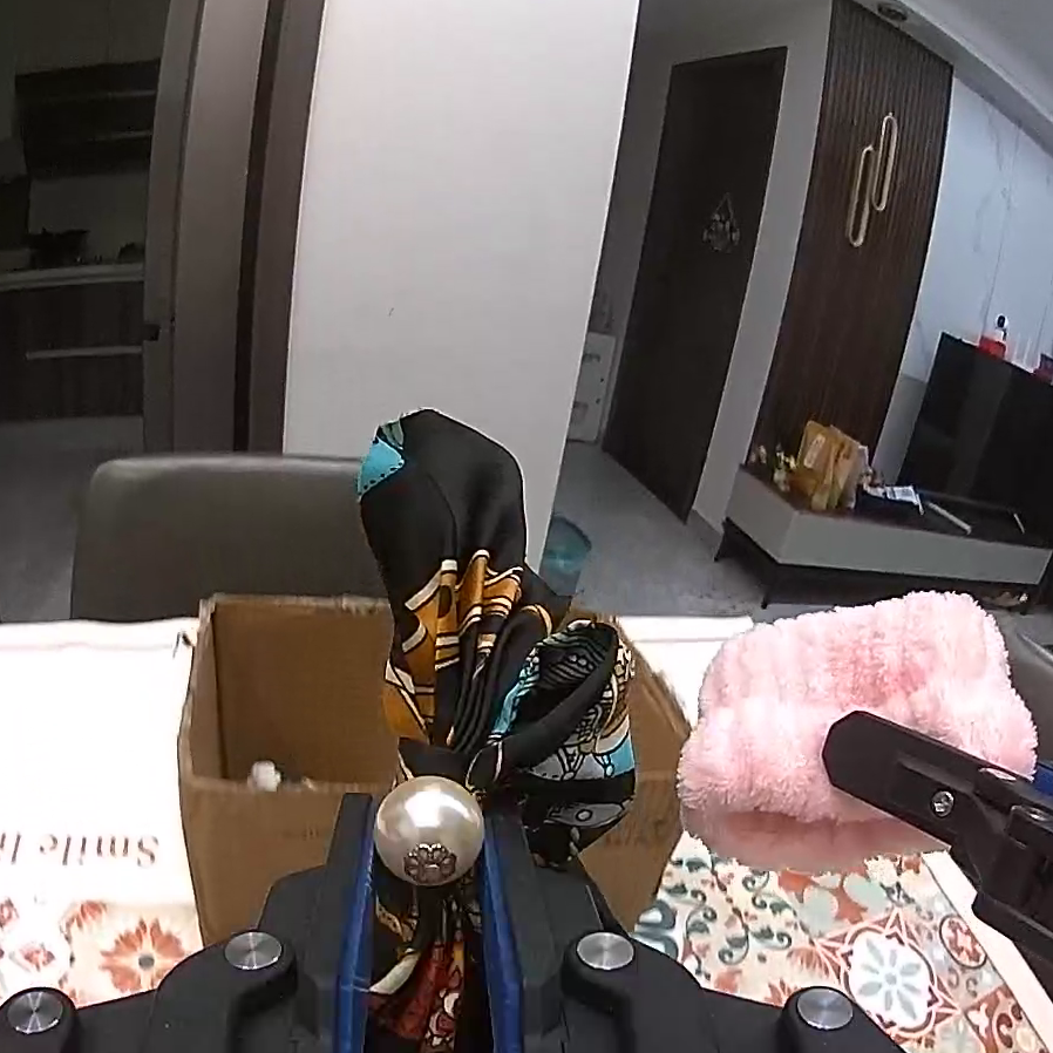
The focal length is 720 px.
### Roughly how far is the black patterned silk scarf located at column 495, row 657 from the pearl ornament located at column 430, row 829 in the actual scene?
~35 mm

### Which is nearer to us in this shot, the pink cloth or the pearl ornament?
the pearl ornament

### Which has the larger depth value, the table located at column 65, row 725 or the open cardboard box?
the table

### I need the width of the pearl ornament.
~16 mm

